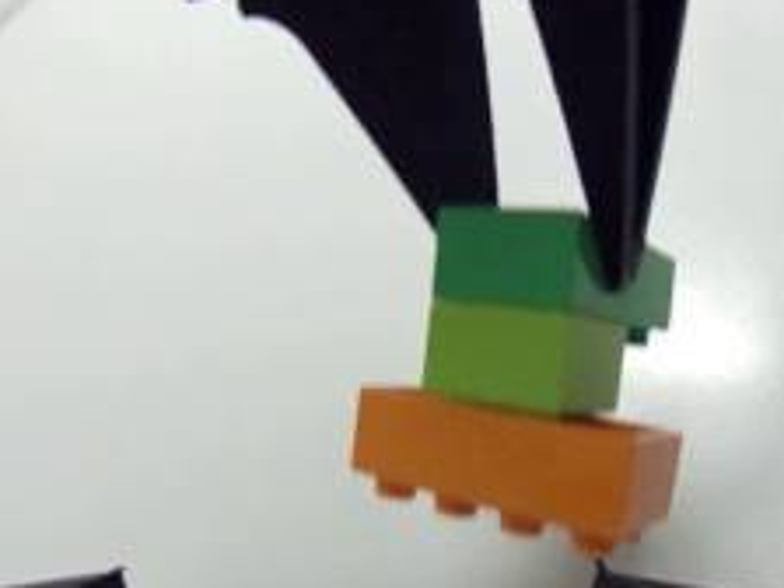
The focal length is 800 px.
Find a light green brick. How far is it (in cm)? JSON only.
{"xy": [519, 351], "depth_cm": 14.7}
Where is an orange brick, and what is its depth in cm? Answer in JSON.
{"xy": [519, 470], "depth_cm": 14.6}
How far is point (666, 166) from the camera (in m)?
0.288
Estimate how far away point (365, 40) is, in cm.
14.5
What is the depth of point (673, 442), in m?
0.153
